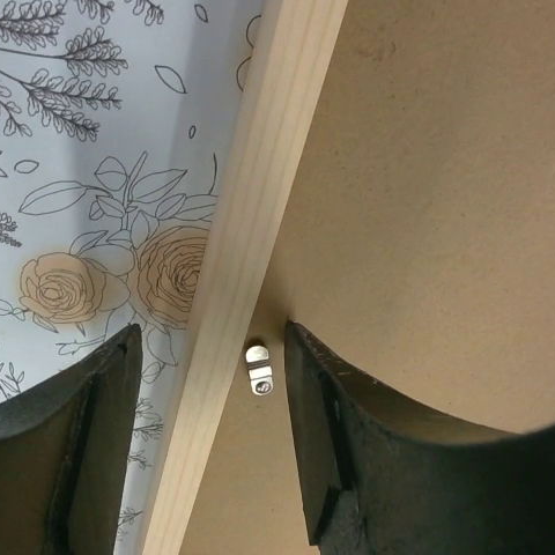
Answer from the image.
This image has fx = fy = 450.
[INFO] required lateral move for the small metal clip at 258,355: Right
